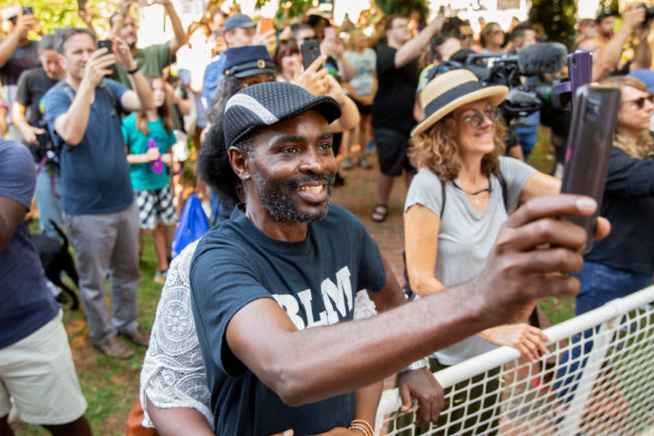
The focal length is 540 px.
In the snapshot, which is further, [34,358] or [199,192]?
[199,192]

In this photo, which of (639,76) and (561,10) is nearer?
(639,76)

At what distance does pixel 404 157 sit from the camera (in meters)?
6.33

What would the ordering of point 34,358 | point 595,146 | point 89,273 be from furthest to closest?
point 89,273 > point 34,358 > point 595,146

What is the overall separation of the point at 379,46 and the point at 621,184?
645 centimetres

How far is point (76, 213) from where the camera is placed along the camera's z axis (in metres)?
3.83

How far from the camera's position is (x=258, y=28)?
5.91 metres

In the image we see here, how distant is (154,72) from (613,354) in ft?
17.6

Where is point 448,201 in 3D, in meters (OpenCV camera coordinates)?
(0.56, -0.08, 2.49)

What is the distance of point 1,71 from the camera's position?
19.5 feet

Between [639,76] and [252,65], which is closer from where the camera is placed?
[252,65]

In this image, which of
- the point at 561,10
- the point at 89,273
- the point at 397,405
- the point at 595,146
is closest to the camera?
the point at 595,146

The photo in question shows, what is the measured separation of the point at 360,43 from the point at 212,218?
5756 millimetres

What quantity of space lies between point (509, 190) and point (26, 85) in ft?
13.9

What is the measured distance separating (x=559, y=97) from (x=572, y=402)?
1.41 metres

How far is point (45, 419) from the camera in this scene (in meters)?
2.57

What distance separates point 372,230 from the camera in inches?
254

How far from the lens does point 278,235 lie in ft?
4.94

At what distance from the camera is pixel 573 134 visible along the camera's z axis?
2.71ft

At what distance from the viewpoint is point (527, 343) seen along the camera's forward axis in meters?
2.02

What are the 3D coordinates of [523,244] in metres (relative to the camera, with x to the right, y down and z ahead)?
(0.31, 0.04, 0.84)

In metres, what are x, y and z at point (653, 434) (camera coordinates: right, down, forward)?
(1.93, 1.28, 3.19)

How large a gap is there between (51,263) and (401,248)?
136 inches
